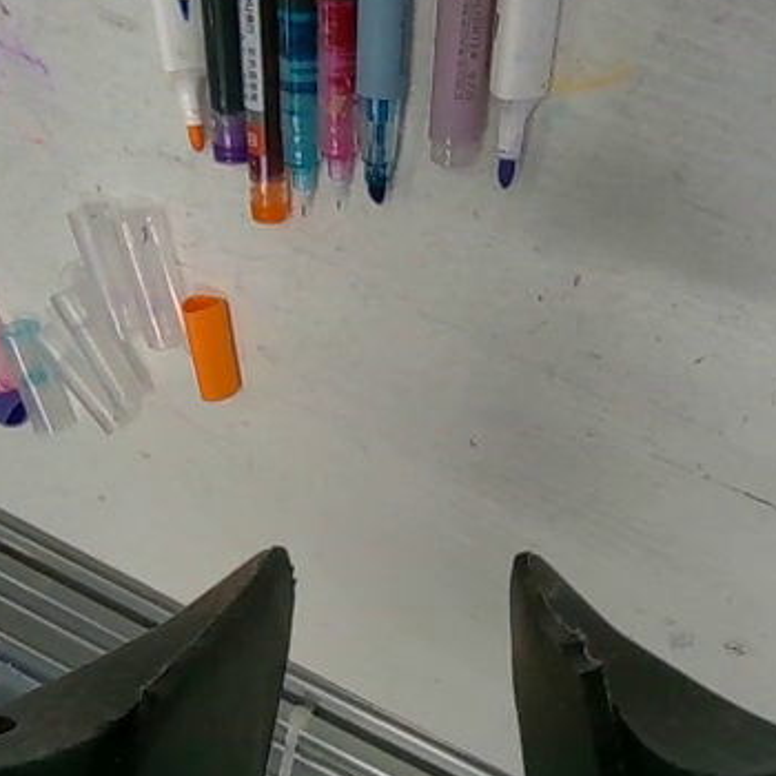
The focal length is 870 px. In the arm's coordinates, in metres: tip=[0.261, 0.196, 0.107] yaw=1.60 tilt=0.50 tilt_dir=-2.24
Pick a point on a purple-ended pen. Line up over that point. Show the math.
Purple-ended pen: at (451, 96)
Spot straight below the gripper: (554, 357)
Error right in the image ~ -0.025 m
Error up in the image ~ 0.062 m
Image right, in the arm's axes = (cos(yaw), sin(yaw)) = (cos(1.60), sin(1.60)) = (-0.029, 1.000)
Image up, in the arm's axes = (-sin(yaw), cos(yaw)) = (-1.000, -0.029)
Move = error right * image right + error up * image up = -0.025 * (-0.029, 1.000) + 0.062 * (-1.000, -0.029) = (-0.061, -0.027) m
New position = tip + move = (0.261, 0.196) + (-0.061, -0.027) = (0.200, 0.169) m
Length of the move = sqrt((-0.061)**2 + (-0.027)**2) = 0.067 m
Lined up to begin with (within 0.02 m)? 0.067 >= 0.02, so no
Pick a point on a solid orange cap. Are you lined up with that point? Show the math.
Solid orange cap: at (205, 313)
Spot straight below the gripper: (554, 357)
Error right in the image ~ -0.100 m
Error up in the image ~ -0.002 m
Image right, in the arm's axes = (cos(yaw), sin(yaw)) = (cos(1.60), sin(1.60)) = (-0.029, 1.000)
Image up, in the arm's axes = (-sin(yaw), cos(yaw)) = (-1.000, -0.029)
Move = error right * image right + error up * image up = -0.100 * (-0.029, 1.000) + (-0.002) * (-1.000, -0.029) = (0.005, -0.100) m
New position = tip + move = (0.261, 0.196) + (0.005, -0.100) = (0.266, 0.096) m
Length of the move = sqrt(0.005**2 + (-0.100)**2) = 0.100 m
Lined up (within 0.02 m)? 0.100 >= 0.02, so no
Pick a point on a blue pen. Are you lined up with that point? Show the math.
Blue pen: at (386, 25)
Spot straight below the gripper: (554, 357)
Error right in the image ~ -0.039 m
Error up in the image ~ 0.075 m
Image right, in the arm's axes = (cos(yaw), sin(yaw)) = (cos(1.60), sin(1.60)) = (-0.029, 1.000)
Image up, in the arm's axes = (-sin(yaw), cos(yaw)) = (-1.000, -0.029)
Move = error right * image right + error up * image up = -0.039 * (-0.029, 1.000) + 0.075 * (-1.000, -0.029) = (-0.074, -0.041) m
New position = tip + move = (0.261, 0.196) + (-0.074, -0.041) = (0.187, 0.155) m
Length of the move = sqrt((-0.074)**2 + (-0.041)**2) = 0.085 m
Lined up (within 0.02 m)? 0.085 >= 0.02, so no
